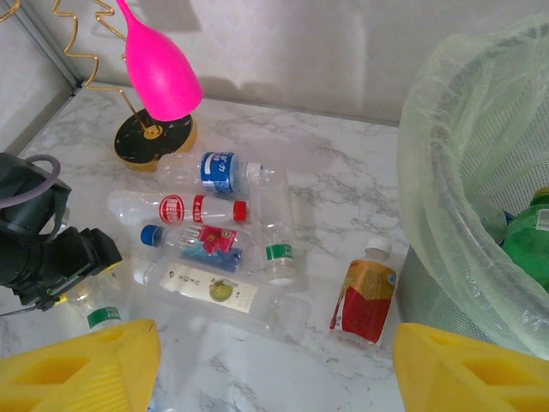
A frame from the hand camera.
**Question:** To tow the red-and-yellow bottle at (364,296) over to the green bottle at (527,236), which way should the robot drag it, right or left?
**Answer:** Right

**Question:** Turning the picture 90 degrees clockwise into portrait, which half would hold the green bottle at (527,236), the bottom or top?
**Answer:** Bottom

**Question:** Sideways bump of the red-and-yellow bottle at (364,296) with the gripper: leading edge is right or left, camera view?
**Answer:** Right

